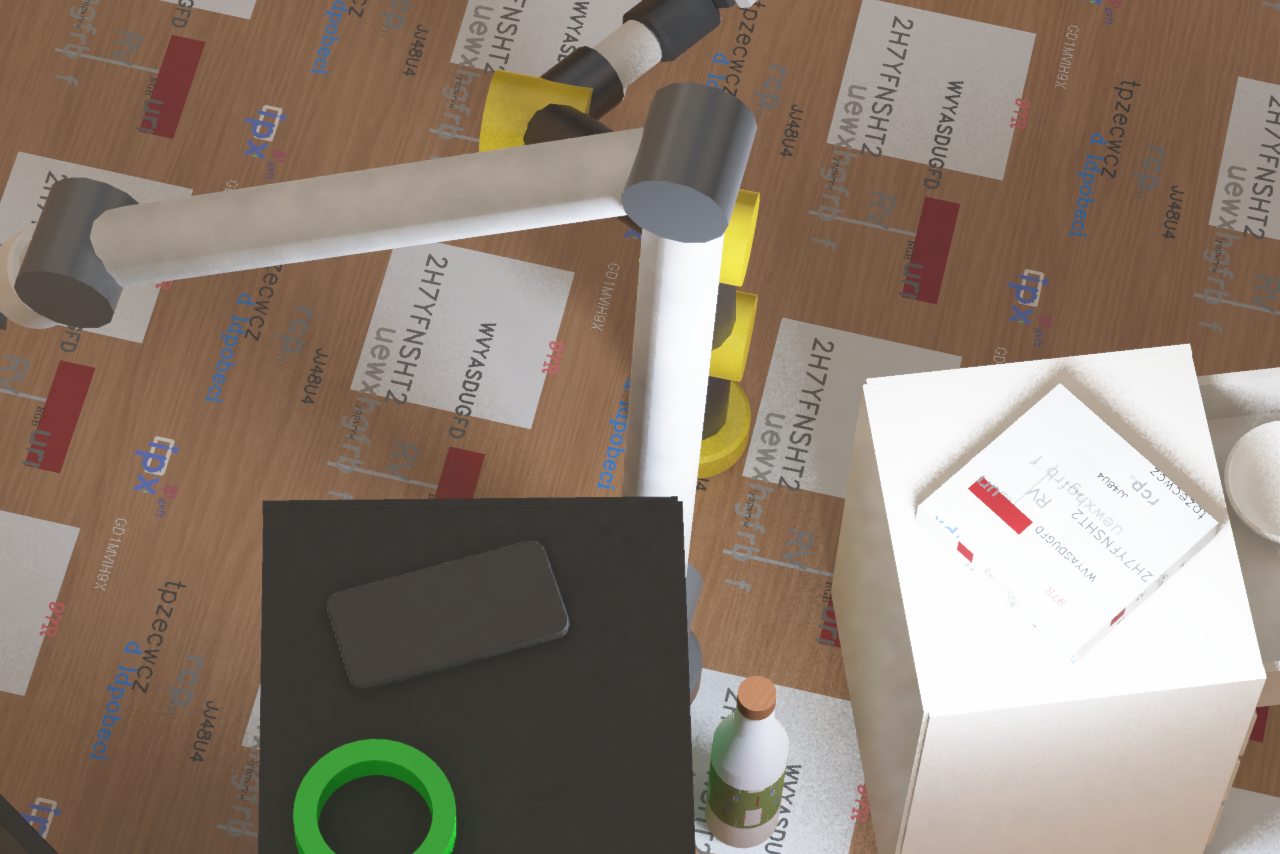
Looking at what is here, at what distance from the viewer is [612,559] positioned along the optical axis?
9.857 ft

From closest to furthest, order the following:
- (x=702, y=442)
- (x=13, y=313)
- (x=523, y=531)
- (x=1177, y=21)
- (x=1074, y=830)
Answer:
1. (x=523, y=531)
2. (x=13, y=313)
3. (x=1074, y=830)
4. (x=702, y=442)
5. (x=1177, y=21)

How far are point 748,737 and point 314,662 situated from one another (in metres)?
0.555

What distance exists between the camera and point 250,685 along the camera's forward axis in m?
3.629

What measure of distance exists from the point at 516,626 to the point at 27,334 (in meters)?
0.947

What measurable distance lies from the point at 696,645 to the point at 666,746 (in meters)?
0.683

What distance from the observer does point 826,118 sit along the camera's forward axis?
153.90 inches

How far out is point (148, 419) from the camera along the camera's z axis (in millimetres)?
3744

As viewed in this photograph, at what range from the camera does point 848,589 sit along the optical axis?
357.7cm

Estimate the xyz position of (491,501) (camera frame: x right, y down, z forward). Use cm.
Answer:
(-10.2, 5.1, 302.2)

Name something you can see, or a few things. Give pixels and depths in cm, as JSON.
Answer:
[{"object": "phone", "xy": [447, 615], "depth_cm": 297.1}, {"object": "bottle", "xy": [747, 768], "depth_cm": 344.4}]

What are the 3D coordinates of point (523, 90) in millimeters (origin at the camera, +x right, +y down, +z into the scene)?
(-92, -265, 3476)

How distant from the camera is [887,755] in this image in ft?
11.346

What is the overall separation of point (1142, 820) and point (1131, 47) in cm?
80.8

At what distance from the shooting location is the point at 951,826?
3431 millimetres

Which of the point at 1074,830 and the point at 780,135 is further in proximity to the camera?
the point at 780,135

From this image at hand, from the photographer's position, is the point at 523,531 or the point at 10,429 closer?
the point at 523,531

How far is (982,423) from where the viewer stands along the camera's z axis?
3360 millimetres
